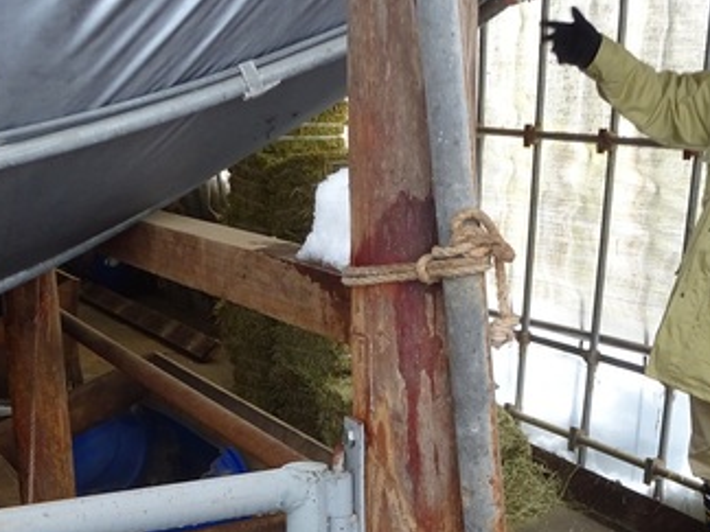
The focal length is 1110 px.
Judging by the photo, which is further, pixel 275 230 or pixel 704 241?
pixel 275 230

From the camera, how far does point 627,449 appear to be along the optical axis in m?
4.52

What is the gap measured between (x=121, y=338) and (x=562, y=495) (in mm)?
4712

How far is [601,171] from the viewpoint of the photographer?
4452mm

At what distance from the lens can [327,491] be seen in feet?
4.57

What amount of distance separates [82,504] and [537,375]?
3910mm

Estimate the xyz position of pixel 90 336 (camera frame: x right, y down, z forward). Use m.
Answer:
(-0.90, 0.25, 3.95)

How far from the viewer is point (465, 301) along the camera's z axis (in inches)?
50.1

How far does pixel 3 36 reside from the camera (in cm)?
157

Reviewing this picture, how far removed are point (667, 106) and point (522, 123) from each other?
1513mm

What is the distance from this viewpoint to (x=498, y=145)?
5.06m

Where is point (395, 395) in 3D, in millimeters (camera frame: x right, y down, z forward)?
(50, 158, 1348)

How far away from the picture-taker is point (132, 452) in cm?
442

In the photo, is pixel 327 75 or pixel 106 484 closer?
pixel 327 75

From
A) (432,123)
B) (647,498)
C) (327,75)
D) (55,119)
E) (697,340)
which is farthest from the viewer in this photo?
(647,498)

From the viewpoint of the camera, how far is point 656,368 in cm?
332

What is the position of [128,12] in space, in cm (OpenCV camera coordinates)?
(-31, -35, 164)

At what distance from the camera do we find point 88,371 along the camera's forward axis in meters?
7.16

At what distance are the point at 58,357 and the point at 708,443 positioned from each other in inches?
78.2

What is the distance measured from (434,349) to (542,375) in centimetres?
374

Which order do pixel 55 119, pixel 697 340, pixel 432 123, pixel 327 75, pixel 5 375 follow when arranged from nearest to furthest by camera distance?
pixel 432 123, pixel 55 119, pixel 327 75, pixel 697 340, pixel 5 375

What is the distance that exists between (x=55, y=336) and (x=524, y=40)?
9.00 ft

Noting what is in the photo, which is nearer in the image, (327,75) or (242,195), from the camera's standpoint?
(327,75)
